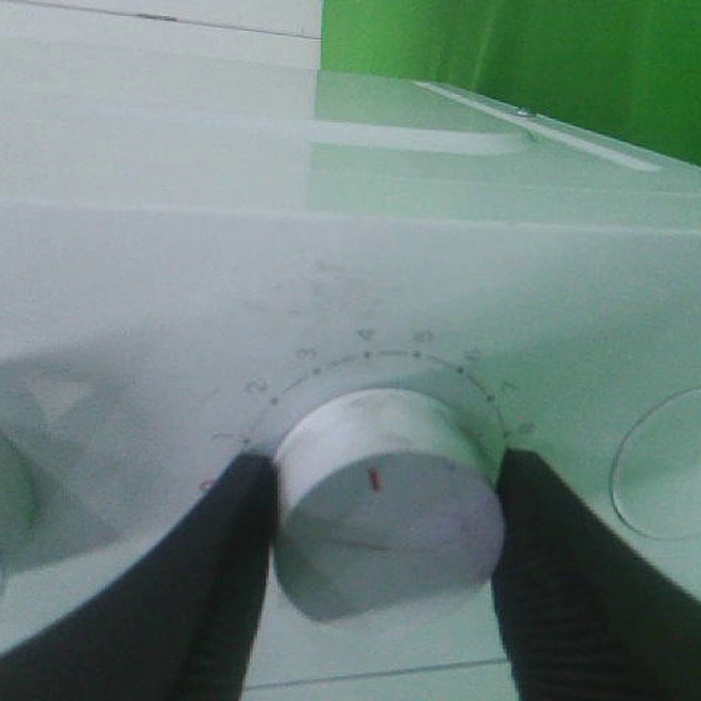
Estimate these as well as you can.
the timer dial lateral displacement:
0.002 m right
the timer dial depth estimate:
0.106 m
